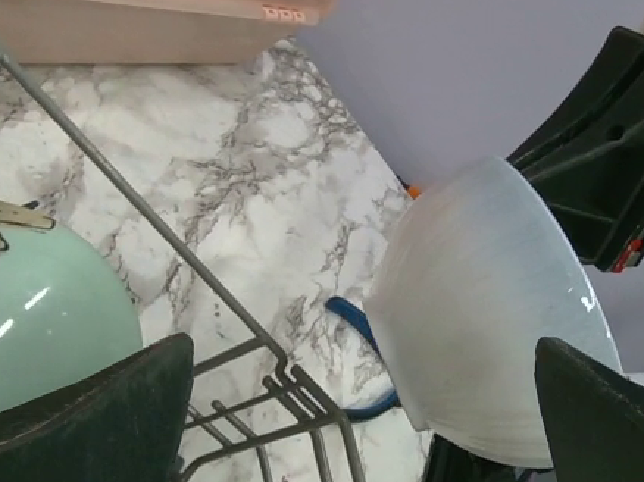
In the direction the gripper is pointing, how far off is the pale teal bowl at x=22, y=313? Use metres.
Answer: 0.04 meters in the pointing direction.
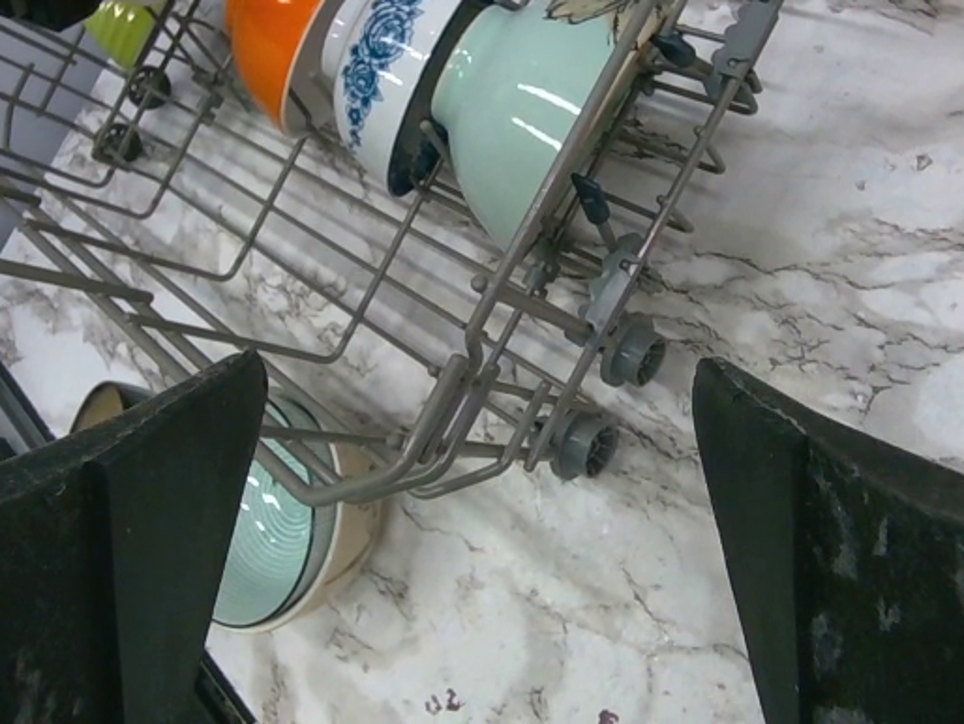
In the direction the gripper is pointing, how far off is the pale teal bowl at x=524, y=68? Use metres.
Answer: 0.14 meters in the pointing direction.
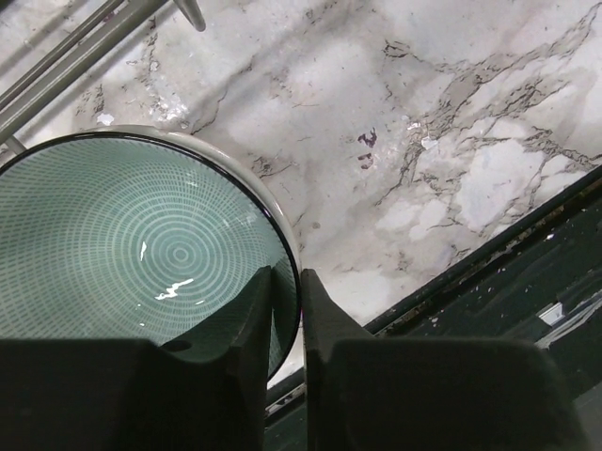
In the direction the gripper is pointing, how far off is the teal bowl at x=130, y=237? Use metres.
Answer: 0.02 meters in the pointing direction.
